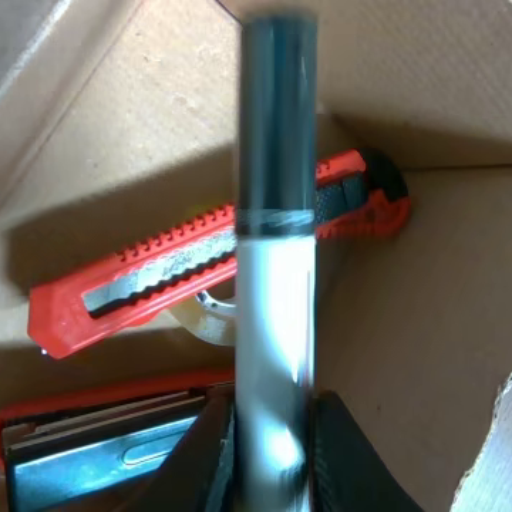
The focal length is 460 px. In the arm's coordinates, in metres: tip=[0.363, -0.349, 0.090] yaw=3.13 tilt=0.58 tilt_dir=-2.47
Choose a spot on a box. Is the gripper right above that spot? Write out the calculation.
Box: at (451, 87)
Going straight down, the gripper lands at: (262, 420)
Gap right in the picture ≈ 0.074 m
Gap up in the picture ≈ 0.081 m
Picture right, in the arm's axes = (cos(yaw), sin(yaw)) = (cos(3.13), sin(3.13)) = (-1.000, 0.012)
Picture up, in the arm's axes = (-sin(yaw), cos(yaw)) = (-0.012, -1.000)
Move = gap right × picture right + gap up × picture up = 0.074 × (-1.000, 0.012) + 0.081 × (-0.012, -1.000) = (-0.075, -0.080) m
New position = tip + move = (0.363, -0.349) + (-0.075, -0.080) = (0.288, -0.429) m
Distance to move = √((-0.075)² + (-0.080)²) = 0.110 m
Lined up (within 0.02 m)? 0.110 ≥ 0.02, so no
